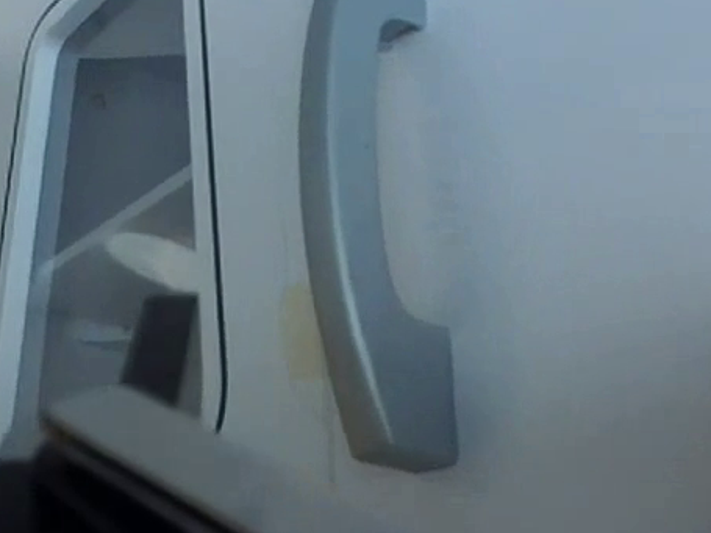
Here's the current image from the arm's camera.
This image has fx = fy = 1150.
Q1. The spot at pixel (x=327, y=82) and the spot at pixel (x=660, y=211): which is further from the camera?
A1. spot at pixel (x=327, y=82)

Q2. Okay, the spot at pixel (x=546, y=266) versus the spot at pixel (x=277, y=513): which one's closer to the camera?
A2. spot at pixel (x=277, y=513)

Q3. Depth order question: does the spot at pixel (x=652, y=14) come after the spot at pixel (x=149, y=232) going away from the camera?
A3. No

